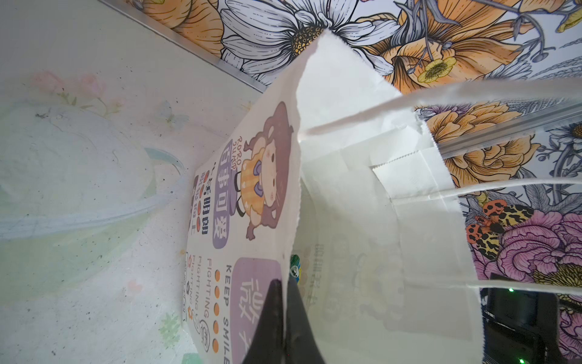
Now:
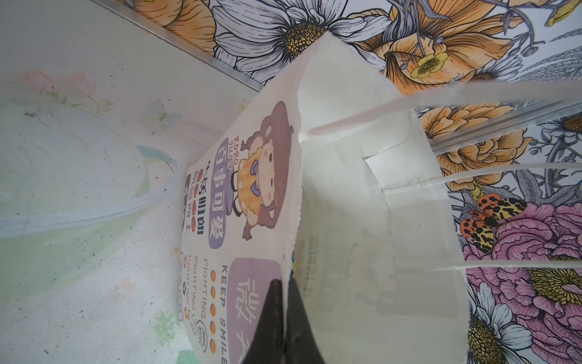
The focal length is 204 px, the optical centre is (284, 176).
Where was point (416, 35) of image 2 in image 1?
[424, 40]
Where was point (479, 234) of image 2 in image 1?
[484, 240]
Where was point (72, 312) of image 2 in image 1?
[79, 313]
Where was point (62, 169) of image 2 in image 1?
[71, 170]
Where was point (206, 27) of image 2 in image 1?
[214, 29]
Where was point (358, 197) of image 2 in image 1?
[366, 204]
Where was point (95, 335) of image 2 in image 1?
[101, 337]
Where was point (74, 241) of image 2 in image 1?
[82, 243]
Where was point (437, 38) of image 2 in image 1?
[446, 43]
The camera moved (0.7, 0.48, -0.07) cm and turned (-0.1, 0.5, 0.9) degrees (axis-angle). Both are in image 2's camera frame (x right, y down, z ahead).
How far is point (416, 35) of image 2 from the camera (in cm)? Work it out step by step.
In image 1: (424, 40)
Lens distortion: small, but non-square pixels can throw off triangulation
Estimated depth ≈ 37.0 cm
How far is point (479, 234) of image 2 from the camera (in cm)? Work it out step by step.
In image 1: (484, 240)
Lens distortion: small
Corrected for the turn = (484, 240) rotated by (0.1, -0.5, -0.9) degrees = (481, 236)
Parallax in x = 481 - 479 = 2 px, too small to triangulate
Estimated depth ≈ 57.7 cm
